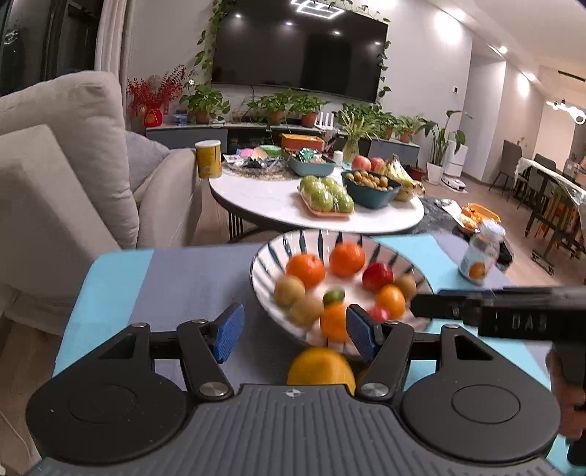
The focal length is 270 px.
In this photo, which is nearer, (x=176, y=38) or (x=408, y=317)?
(x=408, y=317)

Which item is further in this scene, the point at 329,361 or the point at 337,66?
the point at 337,66

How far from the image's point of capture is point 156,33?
1.557m

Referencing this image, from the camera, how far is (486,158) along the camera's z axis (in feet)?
11.083

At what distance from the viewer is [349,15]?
6.245 ft

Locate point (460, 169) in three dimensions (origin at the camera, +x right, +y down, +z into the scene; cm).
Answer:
(215.7, -98.1, 298.1)

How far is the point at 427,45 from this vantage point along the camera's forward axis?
2.263 metres

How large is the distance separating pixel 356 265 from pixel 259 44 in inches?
94.72

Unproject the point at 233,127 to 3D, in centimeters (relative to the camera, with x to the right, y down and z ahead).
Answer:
(-49.3, -96.2, 207.4)

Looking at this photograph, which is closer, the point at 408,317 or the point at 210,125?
the point at 408,317

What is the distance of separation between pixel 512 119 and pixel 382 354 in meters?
5.227

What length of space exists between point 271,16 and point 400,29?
1423 millimetres

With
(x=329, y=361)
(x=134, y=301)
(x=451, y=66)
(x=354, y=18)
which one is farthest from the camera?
(x=451, y=66)

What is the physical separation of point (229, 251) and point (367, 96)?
272.4cm

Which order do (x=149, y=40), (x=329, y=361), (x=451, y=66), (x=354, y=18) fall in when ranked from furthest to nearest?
(x=451, y=66)
(x=354, y=18)
(x=149, y=40)
(x=329, y=361)

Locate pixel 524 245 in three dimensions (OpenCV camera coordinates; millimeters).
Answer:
(2205, -1, 1925)

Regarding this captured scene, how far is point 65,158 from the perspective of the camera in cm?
26.7

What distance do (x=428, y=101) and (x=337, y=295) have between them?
339.0cm

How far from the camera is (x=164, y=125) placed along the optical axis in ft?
6.389

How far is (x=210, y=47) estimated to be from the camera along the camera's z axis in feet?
5.891

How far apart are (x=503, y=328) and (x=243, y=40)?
254.4 centimetres

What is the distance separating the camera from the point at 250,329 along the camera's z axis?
0.229m

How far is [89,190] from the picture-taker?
34.7 cm
